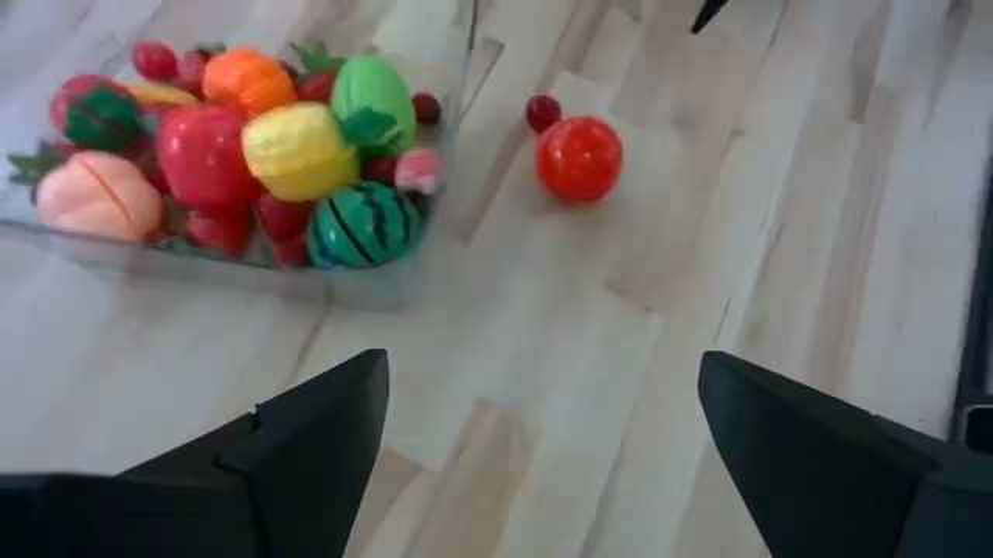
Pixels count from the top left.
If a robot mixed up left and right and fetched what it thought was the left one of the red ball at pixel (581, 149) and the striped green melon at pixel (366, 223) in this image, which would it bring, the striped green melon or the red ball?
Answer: the red ball
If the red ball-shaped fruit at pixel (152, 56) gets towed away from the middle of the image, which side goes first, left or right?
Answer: left
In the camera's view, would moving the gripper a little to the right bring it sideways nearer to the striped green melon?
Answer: no
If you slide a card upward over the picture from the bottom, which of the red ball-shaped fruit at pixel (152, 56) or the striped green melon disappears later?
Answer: the red ball-shaped fruit
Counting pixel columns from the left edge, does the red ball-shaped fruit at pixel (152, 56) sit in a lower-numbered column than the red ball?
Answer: yes
